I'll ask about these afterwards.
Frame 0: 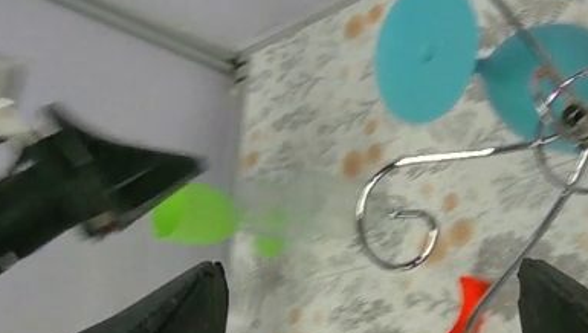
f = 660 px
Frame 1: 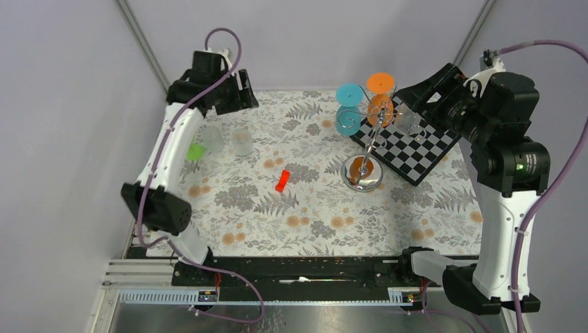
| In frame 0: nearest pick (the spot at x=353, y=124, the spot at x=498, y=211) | The spot at x=498, y=211. |
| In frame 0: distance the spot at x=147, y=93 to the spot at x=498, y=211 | 623 mm. |
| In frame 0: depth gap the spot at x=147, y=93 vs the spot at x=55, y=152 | 588 mm. |
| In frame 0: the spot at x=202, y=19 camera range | 1057 mm. |
